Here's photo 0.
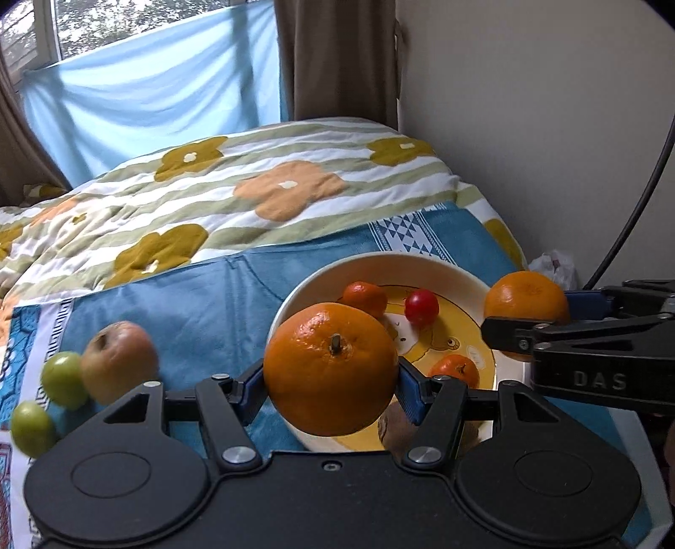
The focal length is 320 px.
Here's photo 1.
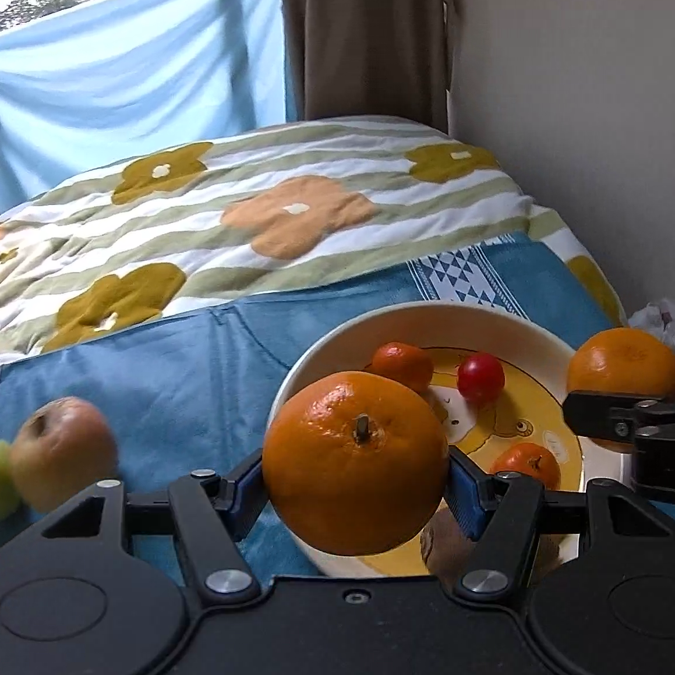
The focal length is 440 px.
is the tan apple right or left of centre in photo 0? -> left
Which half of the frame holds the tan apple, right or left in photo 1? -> left
